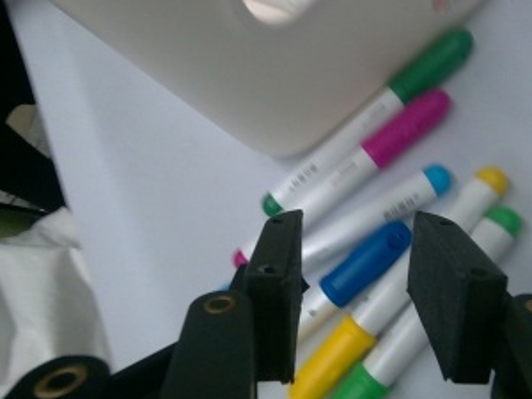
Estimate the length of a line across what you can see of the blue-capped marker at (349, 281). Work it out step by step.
Real size ≈ 1.5 cm
Opposite edges: (337, 267), (359, 292)
Size in the image = √((359 − 337)² + (292 − 267)²) = 33 px
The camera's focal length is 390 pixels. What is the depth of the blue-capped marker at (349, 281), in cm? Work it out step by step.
Depth = focal length × real size / size in the image = 390 × 1.5 / 33 = 17.7 cm
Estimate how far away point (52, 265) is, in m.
0.34
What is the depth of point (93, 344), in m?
0.31
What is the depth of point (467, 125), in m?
0.19
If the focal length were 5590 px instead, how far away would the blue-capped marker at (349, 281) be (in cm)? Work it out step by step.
Depth = focal length × real size / size in the image = 5590 × 1.5 / 33 = 254.1 cm
